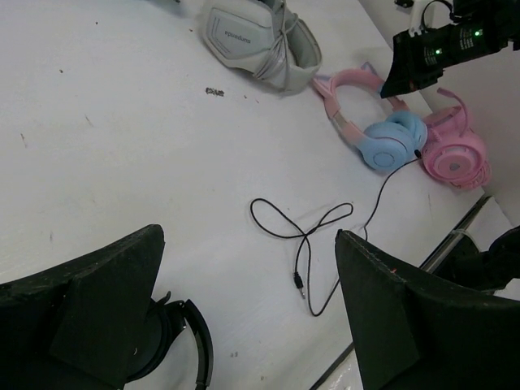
distance, fingertips to the ear cup at column 387, row 146: 43.8 cm.
